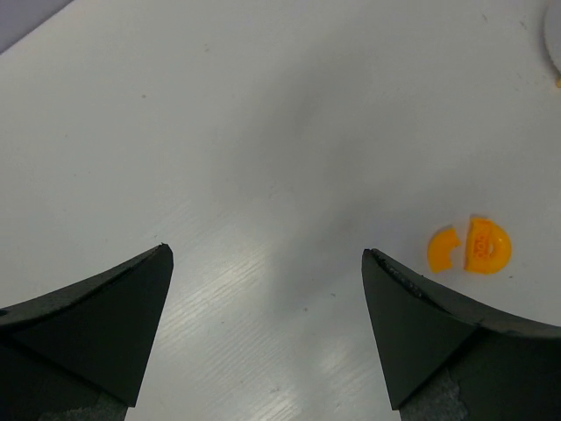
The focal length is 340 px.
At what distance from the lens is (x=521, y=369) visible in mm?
53

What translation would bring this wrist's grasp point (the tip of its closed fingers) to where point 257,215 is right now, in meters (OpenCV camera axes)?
(-0.015, -0.015, 0.180)

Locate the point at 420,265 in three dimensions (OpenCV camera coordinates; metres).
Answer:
(0.128, 0.048, 0.311)

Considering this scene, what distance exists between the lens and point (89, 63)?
0.363 metres

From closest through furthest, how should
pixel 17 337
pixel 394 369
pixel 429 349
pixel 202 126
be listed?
pixel 17 337 → pixel 429 349 → pixel 394 369 → pixel 202 126

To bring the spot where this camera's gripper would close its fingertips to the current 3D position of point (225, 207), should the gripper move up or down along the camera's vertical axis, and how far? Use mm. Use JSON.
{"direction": "up", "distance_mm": 23}

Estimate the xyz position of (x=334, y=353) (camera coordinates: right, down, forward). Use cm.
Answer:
(5.0, 12.7, 30.8)

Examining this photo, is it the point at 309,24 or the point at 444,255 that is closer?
the point at 444,255

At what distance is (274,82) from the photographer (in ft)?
1.126

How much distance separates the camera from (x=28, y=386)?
0.219ft

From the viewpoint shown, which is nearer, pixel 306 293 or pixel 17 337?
pixel 17 337

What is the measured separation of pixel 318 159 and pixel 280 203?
0.056 m

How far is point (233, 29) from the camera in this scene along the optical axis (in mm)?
354

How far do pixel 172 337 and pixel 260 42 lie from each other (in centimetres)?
30.4

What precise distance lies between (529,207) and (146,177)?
0.364 m

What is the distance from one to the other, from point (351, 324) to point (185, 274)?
0.532 ft

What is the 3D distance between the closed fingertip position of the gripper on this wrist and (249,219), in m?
0.182

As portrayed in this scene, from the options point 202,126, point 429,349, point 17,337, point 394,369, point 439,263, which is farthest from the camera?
point 202,126

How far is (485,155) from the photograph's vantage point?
12.50 inches

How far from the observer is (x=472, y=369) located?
0.065 meters

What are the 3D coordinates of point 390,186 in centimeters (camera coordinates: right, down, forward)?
(10.4, -2.5, 32.2)

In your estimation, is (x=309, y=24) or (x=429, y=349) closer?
(x=429, y=349)

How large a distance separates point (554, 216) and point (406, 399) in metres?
0.301

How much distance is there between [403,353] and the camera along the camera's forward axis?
101 millimetres

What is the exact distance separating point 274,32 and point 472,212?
0.858 feet

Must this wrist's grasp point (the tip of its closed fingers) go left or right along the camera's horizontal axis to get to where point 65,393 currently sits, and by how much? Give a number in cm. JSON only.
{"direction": "left", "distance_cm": 4.3}

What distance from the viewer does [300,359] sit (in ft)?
1.018
